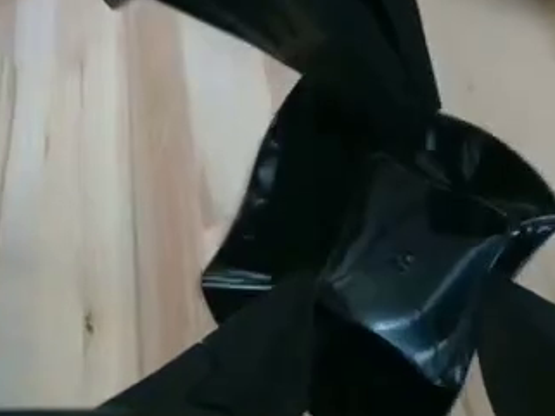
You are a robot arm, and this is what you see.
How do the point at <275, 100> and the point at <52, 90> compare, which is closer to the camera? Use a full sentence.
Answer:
Comparing the point at <275, 100> with the point at <52, 90>, the nearer to the camera is the point at <275, 100>.
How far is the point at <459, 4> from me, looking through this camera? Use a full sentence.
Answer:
The photo places the point at <459, 4> at a depth of 27.6 cm.
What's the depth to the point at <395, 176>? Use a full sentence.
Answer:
Looking through the camera, the point at <395, 176> is about 12.6 cm away.
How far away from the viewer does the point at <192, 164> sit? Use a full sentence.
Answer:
The depth of the point at <192, 164> is 28.5 cm.
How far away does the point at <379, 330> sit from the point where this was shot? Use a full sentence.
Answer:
The distance from the camera to the point at <379, 330> comes out to 11.1 cm.
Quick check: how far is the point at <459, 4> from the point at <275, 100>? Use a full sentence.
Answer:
The straight-line distance between the point at <459, 4> and the point at <275, 100> is 10.6 cm.
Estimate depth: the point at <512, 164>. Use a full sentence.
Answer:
Measured from the camera, the point at <512, 164> is 12.0 cm away.
